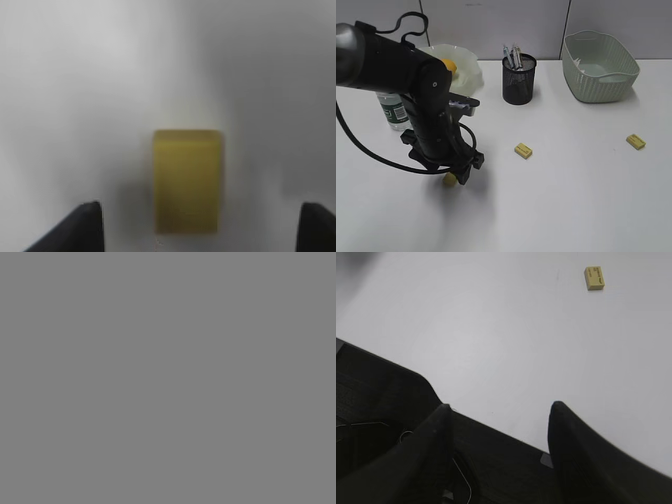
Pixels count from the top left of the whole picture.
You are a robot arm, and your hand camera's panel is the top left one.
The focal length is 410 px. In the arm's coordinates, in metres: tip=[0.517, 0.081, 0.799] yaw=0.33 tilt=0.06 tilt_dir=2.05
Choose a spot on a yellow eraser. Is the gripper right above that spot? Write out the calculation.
Yellow eraser: at (188, 179)
Spot straight below the gripper: (199, 219)
Gap right in the picture ~ -0.004 m
Gap up in the picture ~ 0.013 m
Picture right, in the arm's axes = (cos(yaw), sin(yaw)) = (cos(0.33), sin(0.33)) = (0.946, 0.324)
Picture up, in the arm's axes = (-sin(yaw), cos(yaw)) = (-0.324, 0.946)
Move = gap right * picture right + gap up * picture up = -0.004 * (0.946, 0.324) + 0.013 * (-0.324, 0.946) = (-0.008, 0.011) m
Target = tip + move = (0.517, 0.081) + (-0.008, 0.011) = (0.509, 0.092) m
Distance to move = sqrt((-0.008)**2 + 0.011**2) = 0.014 m
Lined up (within 0.02 m)? 0.014 < 0.02, so yes
